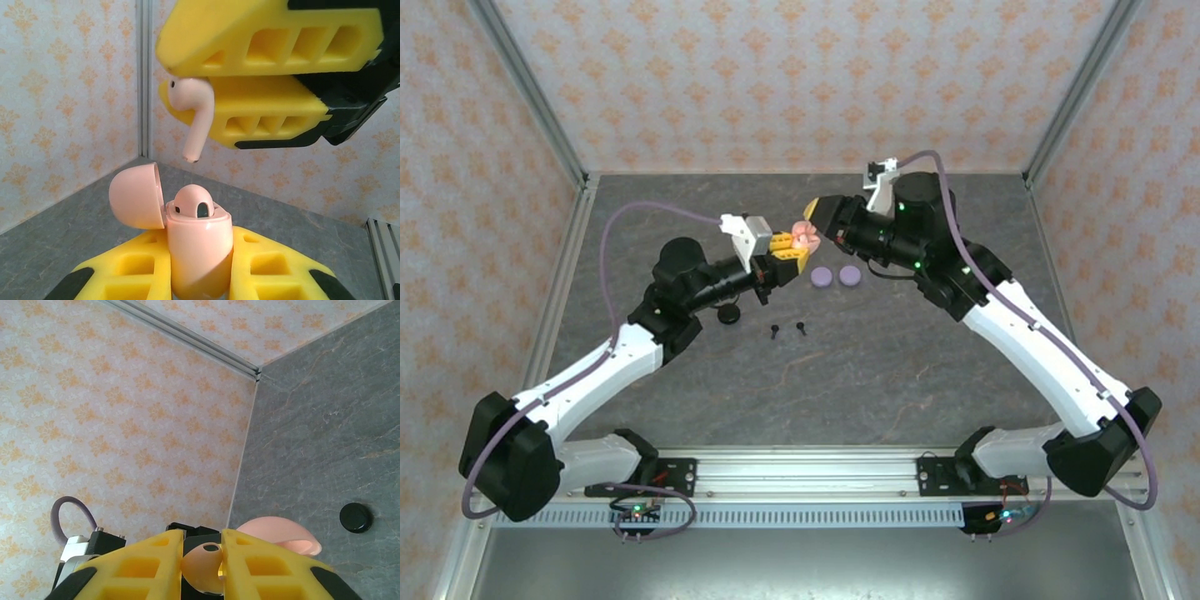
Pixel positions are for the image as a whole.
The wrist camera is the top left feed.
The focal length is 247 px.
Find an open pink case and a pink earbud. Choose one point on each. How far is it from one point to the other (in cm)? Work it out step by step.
Open pink case: pixel (196, 230), depth ~ 6.6 cm
Pink earbud: pixel (194, 106), depth ~ 7.8 cm
Offset in the image plane ~ 3.6 cm
Depth offset = 7.8 - 6.6 = 1.2 cm
Straight-line distance = sqrt(offset in the image plane**2 + depth offset**2) = sqrt(3.6**2 + 1.2**2) = 3.8 cm
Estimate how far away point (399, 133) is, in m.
0.560
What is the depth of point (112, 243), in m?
0.504
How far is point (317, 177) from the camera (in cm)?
67.5
